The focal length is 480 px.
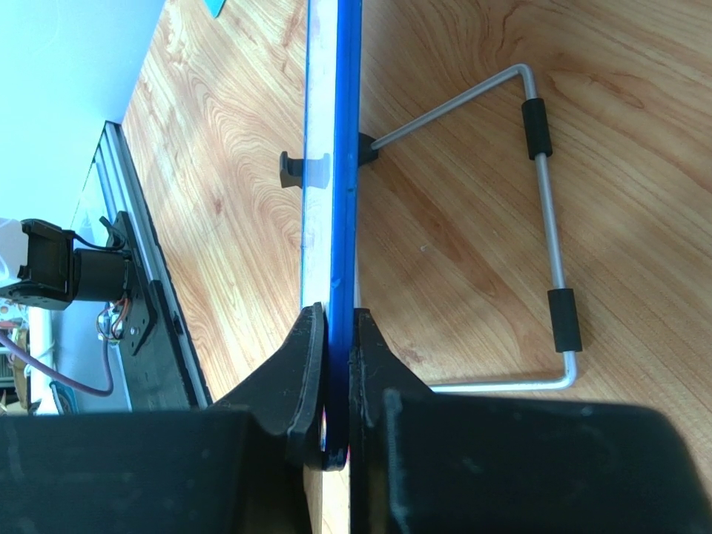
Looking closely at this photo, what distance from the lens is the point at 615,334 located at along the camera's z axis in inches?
7.67

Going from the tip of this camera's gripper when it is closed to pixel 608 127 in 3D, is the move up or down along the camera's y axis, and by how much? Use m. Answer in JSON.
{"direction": "up", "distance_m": 0.076}

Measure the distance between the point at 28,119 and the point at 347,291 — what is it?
2.533 ft

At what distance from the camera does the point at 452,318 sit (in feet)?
0.823

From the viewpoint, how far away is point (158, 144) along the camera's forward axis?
0.580m

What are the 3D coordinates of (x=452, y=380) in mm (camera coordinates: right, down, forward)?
(49, 58, 248)

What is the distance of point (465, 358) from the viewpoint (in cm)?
24.4

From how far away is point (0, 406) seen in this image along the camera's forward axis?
10.671 ft

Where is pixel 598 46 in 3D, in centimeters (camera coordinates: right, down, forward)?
(10.5, -9.6, 21.0)

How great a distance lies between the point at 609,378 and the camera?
0.195m

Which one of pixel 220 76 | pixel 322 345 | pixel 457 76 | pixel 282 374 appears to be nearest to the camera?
pixel 282 374

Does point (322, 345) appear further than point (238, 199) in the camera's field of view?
No

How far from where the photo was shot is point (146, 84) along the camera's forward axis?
63.1 centimetres

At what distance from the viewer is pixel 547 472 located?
0.032m

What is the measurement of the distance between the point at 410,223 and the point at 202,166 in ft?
0.949

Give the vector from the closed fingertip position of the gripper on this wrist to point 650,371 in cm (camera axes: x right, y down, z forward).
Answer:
(11.8, 2.3, 3.6)

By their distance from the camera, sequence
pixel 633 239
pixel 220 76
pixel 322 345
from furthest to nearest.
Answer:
pixel 220 76, pixel 633 239, pixel 322 345

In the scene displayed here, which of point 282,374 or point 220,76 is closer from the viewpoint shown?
point 282,374

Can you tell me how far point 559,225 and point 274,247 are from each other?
22.3 cm

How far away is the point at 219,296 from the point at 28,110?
49.0 cm

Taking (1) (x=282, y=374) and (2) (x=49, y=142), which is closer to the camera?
(1) (x=282, y=374)

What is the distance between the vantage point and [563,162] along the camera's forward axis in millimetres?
216

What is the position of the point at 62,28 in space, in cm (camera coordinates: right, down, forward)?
(-38.3, -31.2, 60.2)

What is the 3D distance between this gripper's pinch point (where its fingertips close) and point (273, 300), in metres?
0.228

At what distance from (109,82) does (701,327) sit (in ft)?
2.497

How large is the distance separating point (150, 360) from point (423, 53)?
0.431 meters

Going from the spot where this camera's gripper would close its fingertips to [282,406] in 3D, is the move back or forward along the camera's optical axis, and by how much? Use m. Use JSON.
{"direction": "back", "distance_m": 0.071}
